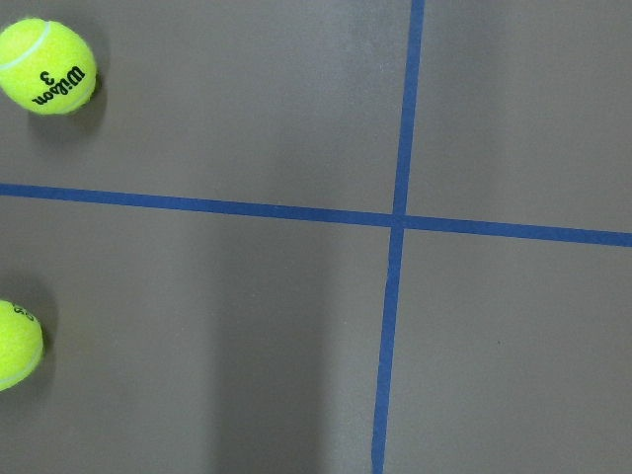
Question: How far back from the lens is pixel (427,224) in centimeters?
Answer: 35.1 centimetres

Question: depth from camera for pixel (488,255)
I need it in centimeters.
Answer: 34.6 centimetres

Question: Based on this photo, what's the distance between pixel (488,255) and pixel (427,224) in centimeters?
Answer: 5.1 centimetres

